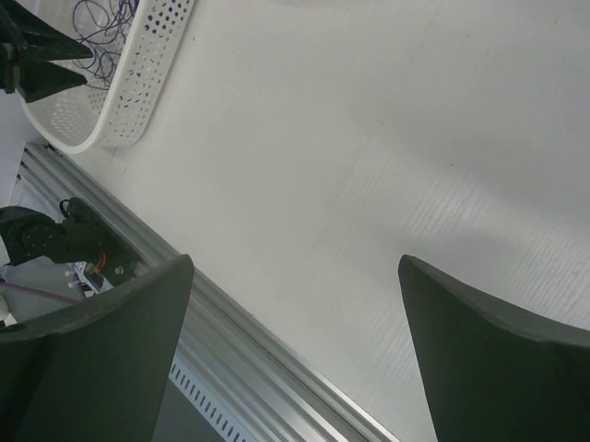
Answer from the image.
Which object lies further away from the lens, the spot at pixel (58,123) or the spot at pixel (472,367)? Tell me briefly. That would be the spot at pixel (58,123).
Work out whether the spot at pixel (220,272) or the spot at pixel (29,309) is the more distant one. Tell me briefly. The spot at pixel (29,309) is the farther one.
What's the length of the vector from the spot at pixel (29,309) to the spot at pixel (220,272) (metres)? Tell me briefly. Straight line: 0.511 m.
